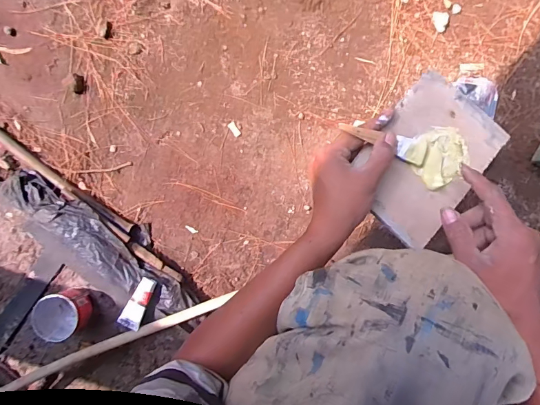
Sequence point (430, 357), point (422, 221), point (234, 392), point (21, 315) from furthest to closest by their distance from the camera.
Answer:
1. point (21, 315)
2. point (422, 221)
3. point (234, 392)
4. point (430, 357)

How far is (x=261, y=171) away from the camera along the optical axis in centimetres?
67.9

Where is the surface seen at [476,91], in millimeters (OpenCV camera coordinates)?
(328, -175, 628)

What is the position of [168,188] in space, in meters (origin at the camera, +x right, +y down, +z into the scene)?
(-0.178, -0.025, 0.695)

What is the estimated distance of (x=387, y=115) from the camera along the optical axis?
1.460ft

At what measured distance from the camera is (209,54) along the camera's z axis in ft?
2.162

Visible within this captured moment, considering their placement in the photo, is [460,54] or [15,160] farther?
[15,160]

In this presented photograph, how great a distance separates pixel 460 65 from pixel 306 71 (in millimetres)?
244

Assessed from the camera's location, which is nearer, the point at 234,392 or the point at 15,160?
the point at 234,392

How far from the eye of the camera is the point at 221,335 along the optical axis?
435mm

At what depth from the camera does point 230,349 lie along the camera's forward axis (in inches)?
17.13

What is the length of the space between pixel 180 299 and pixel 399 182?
1.351 ft

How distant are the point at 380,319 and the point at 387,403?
0.056 metres

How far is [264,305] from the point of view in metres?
0.445

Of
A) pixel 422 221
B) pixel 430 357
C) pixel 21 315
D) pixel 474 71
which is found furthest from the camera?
pixel 21 315

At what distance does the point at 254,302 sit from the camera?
17.48 inches

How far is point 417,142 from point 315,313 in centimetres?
24.4

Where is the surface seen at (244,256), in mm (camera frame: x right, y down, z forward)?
(-46, 95, 700)

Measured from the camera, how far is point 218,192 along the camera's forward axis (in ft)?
2.267

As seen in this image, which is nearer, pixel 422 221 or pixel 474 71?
pixel 422 221

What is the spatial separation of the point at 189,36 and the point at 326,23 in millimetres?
228

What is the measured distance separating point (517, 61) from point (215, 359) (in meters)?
0.627

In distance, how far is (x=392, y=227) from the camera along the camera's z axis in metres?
0.464
